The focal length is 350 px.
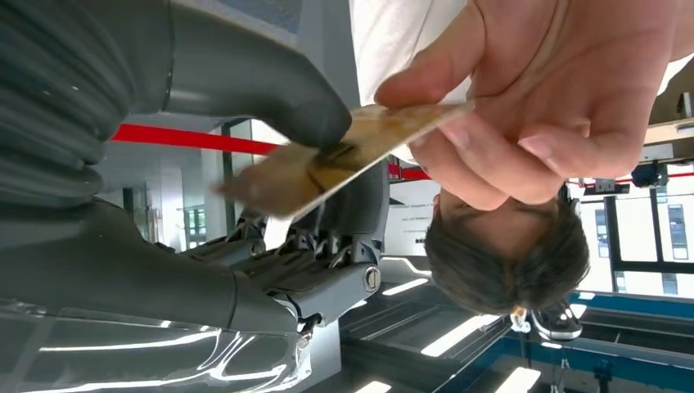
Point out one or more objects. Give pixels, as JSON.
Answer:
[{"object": "card", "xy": [344, 160]}]

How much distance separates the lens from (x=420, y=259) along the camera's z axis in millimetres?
8707

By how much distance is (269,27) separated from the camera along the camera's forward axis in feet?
6.323
